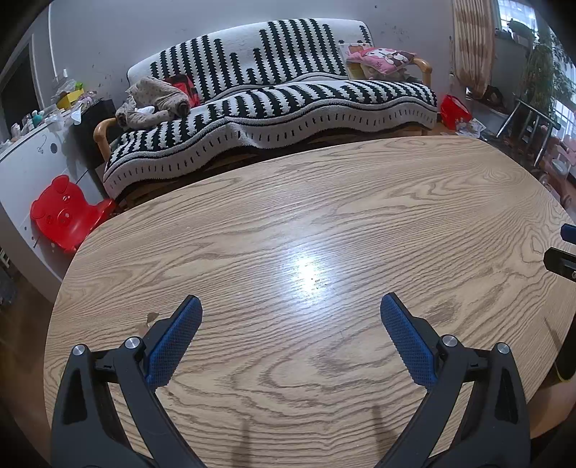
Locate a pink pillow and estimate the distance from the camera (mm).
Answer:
(382,59), 830 mm

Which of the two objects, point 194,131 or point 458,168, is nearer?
point 458,168

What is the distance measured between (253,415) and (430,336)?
159 millimetres

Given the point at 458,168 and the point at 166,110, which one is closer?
the point at 458,168

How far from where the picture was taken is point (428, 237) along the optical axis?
0.243 meters

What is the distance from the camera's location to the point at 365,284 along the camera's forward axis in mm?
215

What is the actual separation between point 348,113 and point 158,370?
946 mm

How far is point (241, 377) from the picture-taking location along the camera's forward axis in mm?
166

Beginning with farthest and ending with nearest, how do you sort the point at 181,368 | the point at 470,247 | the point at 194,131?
1. the point at 194,131
2. the point at 470,247
3. the point at 181,368

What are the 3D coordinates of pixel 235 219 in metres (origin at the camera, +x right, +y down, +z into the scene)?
(-0.079, -0.021, 0.316)

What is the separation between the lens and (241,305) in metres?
0.219

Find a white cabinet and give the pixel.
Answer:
(32, 166)

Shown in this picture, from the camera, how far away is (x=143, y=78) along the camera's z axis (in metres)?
0.767

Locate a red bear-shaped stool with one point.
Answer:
(63, 212)

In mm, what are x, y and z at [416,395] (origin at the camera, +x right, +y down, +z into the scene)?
(108, 138, 128)

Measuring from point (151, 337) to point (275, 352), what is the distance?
0.443 ft

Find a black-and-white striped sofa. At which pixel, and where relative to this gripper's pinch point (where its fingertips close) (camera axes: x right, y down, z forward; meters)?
(274, 94), offset (-0.066, -0.624, 0.672)

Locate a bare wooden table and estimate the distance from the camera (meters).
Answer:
[324, 223], 0.284 meters

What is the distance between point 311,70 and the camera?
1052 millimetres

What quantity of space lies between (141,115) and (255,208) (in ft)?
3.079

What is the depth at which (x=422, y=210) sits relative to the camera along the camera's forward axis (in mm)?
276

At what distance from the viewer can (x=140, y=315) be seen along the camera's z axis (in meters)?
0.218
